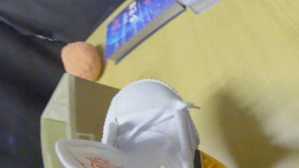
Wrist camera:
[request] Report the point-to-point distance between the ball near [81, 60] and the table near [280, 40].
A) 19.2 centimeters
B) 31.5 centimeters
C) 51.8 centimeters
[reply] C
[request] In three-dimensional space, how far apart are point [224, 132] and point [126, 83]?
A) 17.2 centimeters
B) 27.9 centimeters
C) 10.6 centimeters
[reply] B
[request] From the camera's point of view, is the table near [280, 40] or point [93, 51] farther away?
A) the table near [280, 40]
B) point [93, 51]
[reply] B
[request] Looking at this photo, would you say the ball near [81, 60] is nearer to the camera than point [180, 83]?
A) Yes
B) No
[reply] B
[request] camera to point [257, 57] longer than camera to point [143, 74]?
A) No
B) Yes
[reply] A
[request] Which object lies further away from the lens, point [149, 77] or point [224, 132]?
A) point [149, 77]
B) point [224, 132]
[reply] A
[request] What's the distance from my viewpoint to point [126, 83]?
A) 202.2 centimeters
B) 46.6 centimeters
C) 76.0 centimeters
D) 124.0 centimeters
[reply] B
